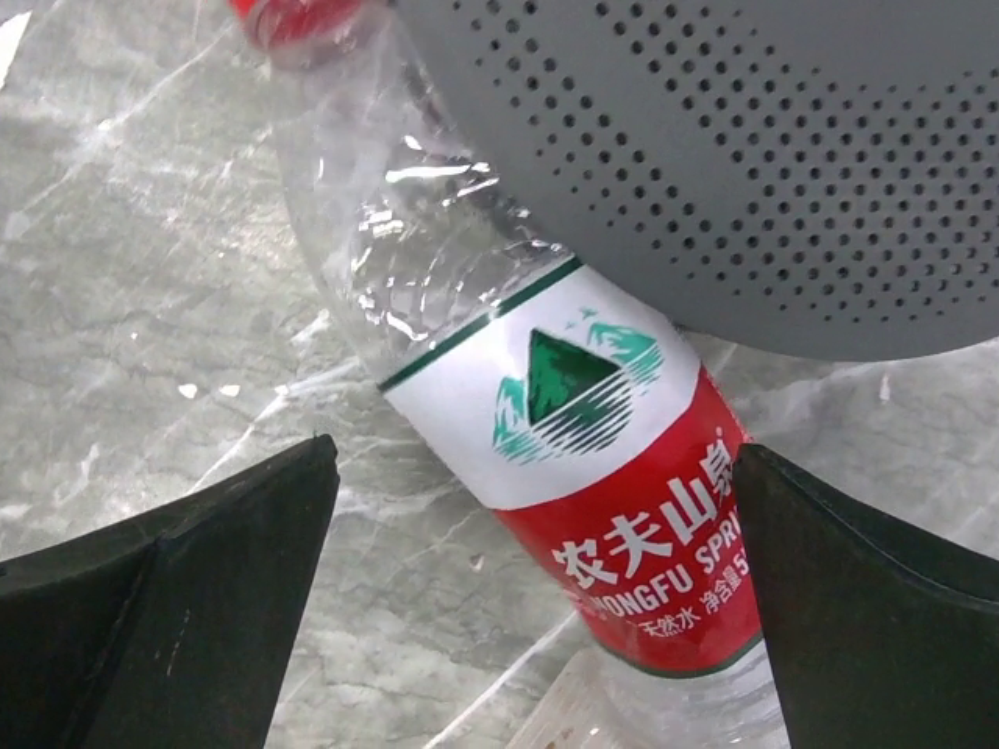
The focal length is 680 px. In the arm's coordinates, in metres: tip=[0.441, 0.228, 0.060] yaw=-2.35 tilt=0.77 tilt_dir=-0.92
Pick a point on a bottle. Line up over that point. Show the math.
Bottle: at (547, 381)
Spot straight below the gripper: (530, 456)
Error right in the image ≈ 0.002 m
Error up in the image ≈ 0.018 m
Image right, in the arm's axes = (cos(yaw), sin(yaw)) = (cos(-2.35), sin(-2.35)) = (-0.703, -0.711)
Image up, in the arm's axes = (-sin(yaw), cos(yaw)) = (0.711, -0.703)
Move = error right × image right + error up × image up = 0.002 × (-0.703, -0.711) + 0.018 × (0.711, -0.703) = (0.011, -0.014) m
New position = tip + move = (0.441, 0.228) + (0.011, -0.014) = (0.452, 0.214) m
Distance to move = √(0.011² + (-0.014)²) = 0.018 m
Lined up already (within 0.02 m)? 0.018 < 0.02, so yes
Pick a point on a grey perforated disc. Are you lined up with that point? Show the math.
Grey perforated disc: at (854, 175)
Spot straight below the gripper: (530, 456)
Error right in the image ≈ 0.063 m
Error up in the image ≈ 0.058 m
Image right, in the arm's axes = (cos(yaw), sin(yaw)) = (cos(-2.35), sin(-2.35)) = (-0.703, -0.711)
Image up, in the arm's axes = (-sin(yaw), cos(yaw)) = (0.711, -0.703)
Move = error right × image right + error up × image up = 0.063 × (-0.703, -0.711) + 0.058 × (0.711, -0.703) = (-0.003, -0.086) m
New position = tip + move = (0.441, 0.228) + (-0.003, -0.086) = (0.438, 0.142) m
Distance to move = √((-0.003)² + (-0.086)²) = 0.086 m
Lined up (within 0.02 m)? 0.086 ≥ 0.02, so no
